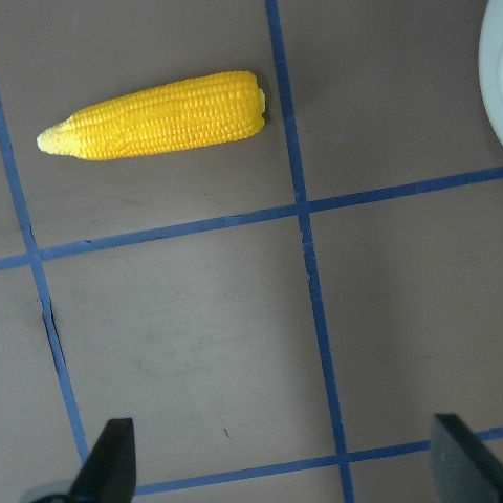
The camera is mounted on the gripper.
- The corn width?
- Approximately 4.7 cm
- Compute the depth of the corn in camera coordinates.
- Approximately 35.7 cm
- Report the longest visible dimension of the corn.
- Approximately 18.2 cm
